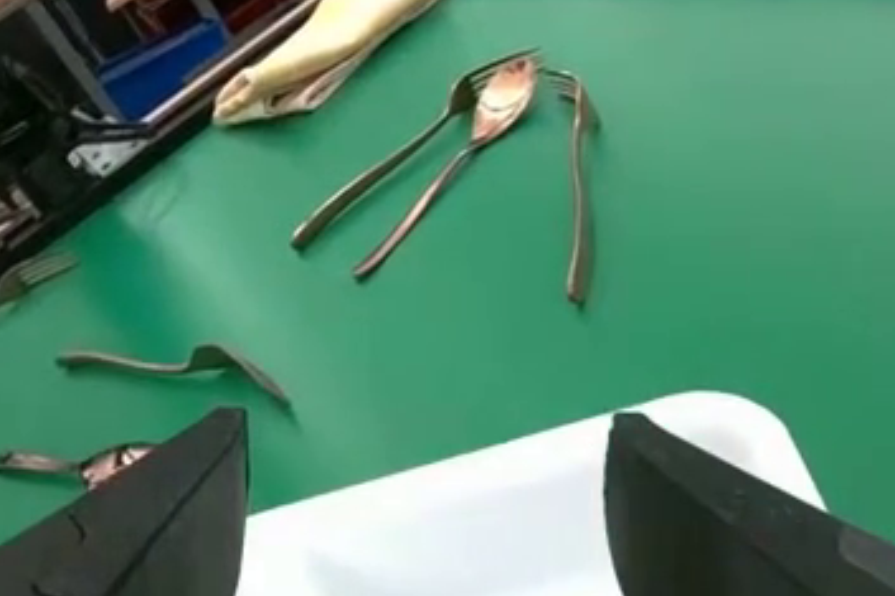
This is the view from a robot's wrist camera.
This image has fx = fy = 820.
The silverware @ (211, 356) stays where it is. Does the utensil @ (510, 87) need to move up or down in the image to get there?
[1] up [2] down
[2] down
Toward the utensil @ (510, 87): must the silverware @ (211, 356) shift left or right in the frame?
[1] left [2] right
[2] right
If the gripper's fingertips can go 10 cm, is the thin copper handle @ (371, 265) too far away to reach in a straight line?
[1] Yes [2] No
[1] Yes
Does the gripper overshoot the silverware @ (211, 356) with its fingertips when it advances 60 cm in its pointing direction?
[1] No [2] Yes
[2] Yes
